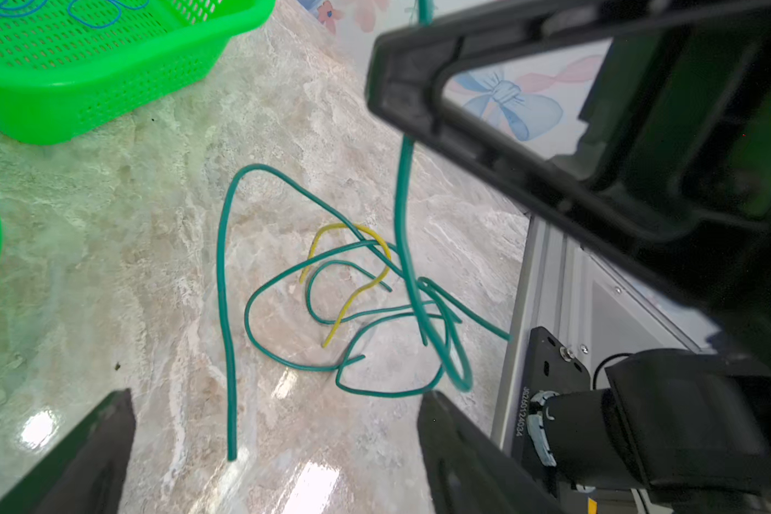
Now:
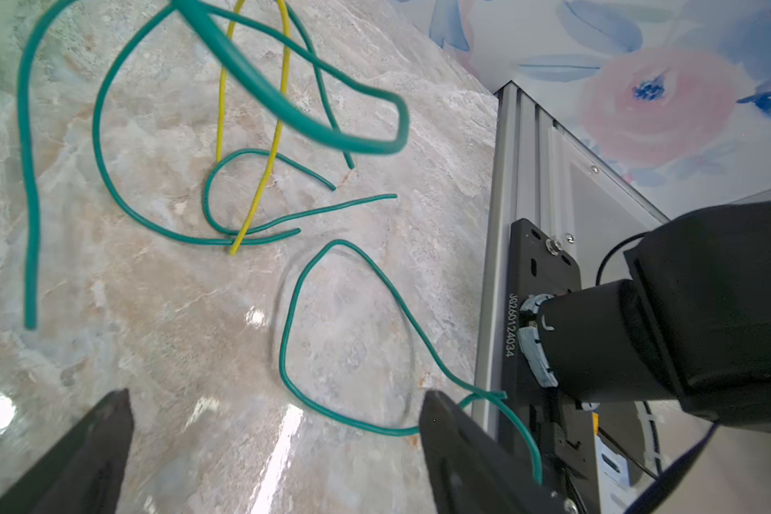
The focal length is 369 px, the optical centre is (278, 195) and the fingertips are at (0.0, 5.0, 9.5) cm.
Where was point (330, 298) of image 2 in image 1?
[384, 365]
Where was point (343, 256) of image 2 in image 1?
[394, 336]
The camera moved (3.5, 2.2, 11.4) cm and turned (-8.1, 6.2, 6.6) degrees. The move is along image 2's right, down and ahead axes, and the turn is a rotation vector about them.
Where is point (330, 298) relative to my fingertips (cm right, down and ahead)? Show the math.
Match in image 1: (384, 365)
Lens distortion: small
Corrected for the turn = (384, 365) rotated by (8.1, -6.2, -6.6) degrees = (352, 292)
Disparity in x = 352 - 330 = 22 px
Pixels from centre = 352 - 278 = 74 px
Depth = (focal length * move right - pixels from centre * move ahead) / disparity = (369 * 3.5 - 74 * 11.4) / 22 = (1291.5 - 843.6) / 22 = 447.9 / 22 = 20.4 cm
Right of the camera ~ 2.8 cm
Down from the camera ~ 5.3 cm
Offset = (right, down, depth) - fingertips = (2.8, 5.3, 20.4) - (0.0, 5.0, 9.5) = (2.8, 0.3, 10.9) cm
Would the fingertips close on that exact spot? no
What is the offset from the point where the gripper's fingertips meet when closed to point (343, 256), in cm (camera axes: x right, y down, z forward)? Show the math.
Match in image 1: (394, 336)
Lens distortion: small
Corrected for the turn = (394, 336) rotated by (8.1, -6.2, -6.6) degrees = (359, 265)
Disparity in x = 359 - 343 = 16 px
Pixels from centre = 359 - 278 = 81 px
Depth = (focal length * move right - pixels from centre * move ahead) / disparity = (369 * 3.5 - 81 * 11.4) / 16 = (1291.5 - 923.4) / 16 = 368.1 / 16 = 23.0 cm
Right of the camera ~ 4.1 cm
Down from the camera ~ 3.5 cm
Offset = (right, down, depth) - fingertips = (4.1, 3.5, 23.0) - (0.0, 5.0, 9.5) = (4.1, -1.5, 13.5) cm
Would the fingertips close on that exact spot? no
